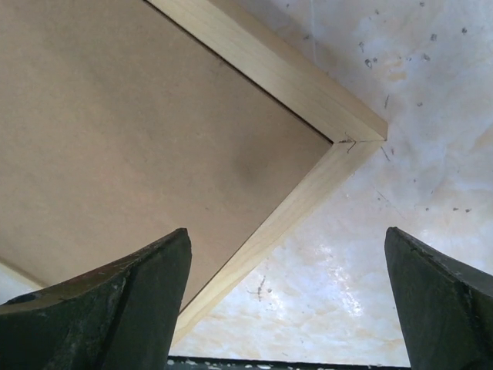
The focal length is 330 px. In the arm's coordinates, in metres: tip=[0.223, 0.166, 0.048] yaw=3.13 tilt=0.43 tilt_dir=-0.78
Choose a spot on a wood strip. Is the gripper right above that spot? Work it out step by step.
Wood strip: at (225, 27)
Going straight down, the gripper lands at: (308, 194)
Error right in the image ~ -0.034 m
Error up in the image ~ 0.080 m
Image right, in the arm's axes = (cos(yaw), sin(yaw)) = (cos(3.13), sin(3.13)) = (-1.000, 0.012)
Image up, in the arm's axes = (-sin(yaw), cos(yaw)) = (-0.012, -1.000)
Move = error right * image right + error up * image up = -0.034 * (-1.000, 0.012) + 0.080 * (-0.012, -1.000) = (0.033, -0.080) m
New position = tip + move = (0.223, 0.166) + (0.033, -0.080) = (0.256, 0.086) m
Distance to move = sqrt(0.033**2 + (-0.080)**2) = 0.087 m
Lined up (within 0.02 m)? 0.087 >= 0.02, so no
